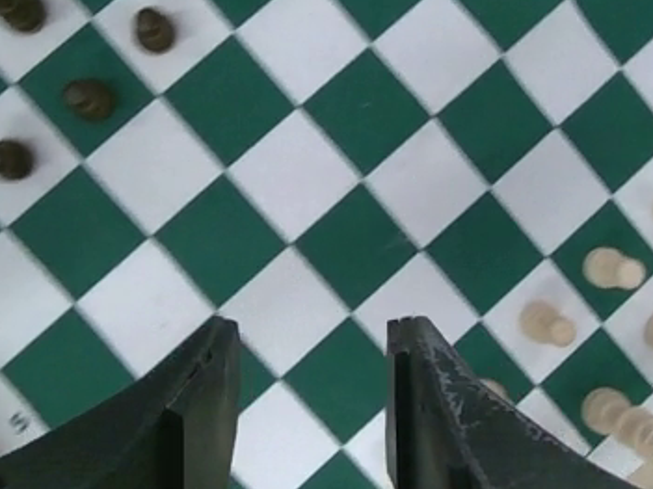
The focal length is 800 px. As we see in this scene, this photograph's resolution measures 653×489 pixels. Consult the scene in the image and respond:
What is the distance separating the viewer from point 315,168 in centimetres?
30.6

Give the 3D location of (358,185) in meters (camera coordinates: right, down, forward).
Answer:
(0.012, -0.023, 0.308)

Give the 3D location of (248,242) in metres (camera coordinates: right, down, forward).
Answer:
(-0.029, -0.001, 0.305)

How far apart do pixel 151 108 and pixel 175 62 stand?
20 millimetres

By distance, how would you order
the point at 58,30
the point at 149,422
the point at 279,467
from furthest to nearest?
the point at 279,467 → the point at 58,30 → the point at 149,422

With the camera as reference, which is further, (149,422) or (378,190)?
(378,190)

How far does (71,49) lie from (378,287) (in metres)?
0.145

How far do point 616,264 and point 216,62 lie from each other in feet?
0.559

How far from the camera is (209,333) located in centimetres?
13.5

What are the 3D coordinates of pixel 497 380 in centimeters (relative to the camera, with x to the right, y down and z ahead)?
(6.9, 5.4, 32.2)

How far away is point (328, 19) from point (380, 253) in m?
0.092

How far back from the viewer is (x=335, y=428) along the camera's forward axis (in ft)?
1.035

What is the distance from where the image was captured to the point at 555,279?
0.321m

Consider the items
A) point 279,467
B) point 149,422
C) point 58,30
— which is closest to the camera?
point 149,422

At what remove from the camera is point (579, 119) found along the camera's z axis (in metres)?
0.317

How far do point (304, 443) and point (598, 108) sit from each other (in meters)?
0.177

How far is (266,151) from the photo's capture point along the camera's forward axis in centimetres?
30.3

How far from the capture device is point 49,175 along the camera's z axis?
0.971 ft

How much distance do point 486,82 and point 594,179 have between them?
6.0cm

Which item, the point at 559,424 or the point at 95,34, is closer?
the point at 95,34

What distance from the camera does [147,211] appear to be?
11.83 inches

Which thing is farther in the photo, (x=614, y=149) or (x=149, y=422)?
(x=614, y=149)

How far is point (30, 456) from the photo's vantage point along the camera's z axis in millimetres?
87
